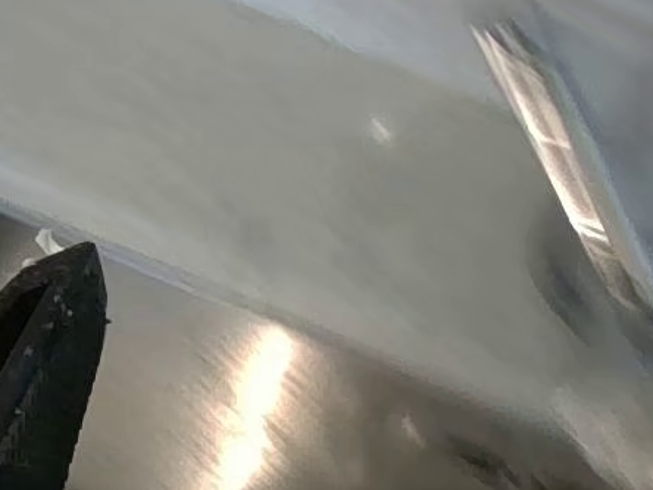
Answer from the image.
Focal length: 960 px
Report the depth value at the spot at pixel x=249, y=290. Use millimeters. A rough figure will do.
About 261 mm
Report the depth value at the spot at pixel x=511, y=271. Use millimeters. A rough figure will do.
About 274 mm
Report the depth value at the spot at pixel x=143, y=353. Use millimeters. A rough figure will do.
About 301 mm
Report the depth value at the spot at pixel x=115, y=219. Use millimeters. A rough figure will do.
About 262 mm
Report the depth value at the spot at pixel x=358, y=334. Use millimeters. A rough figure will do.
About 259 mm
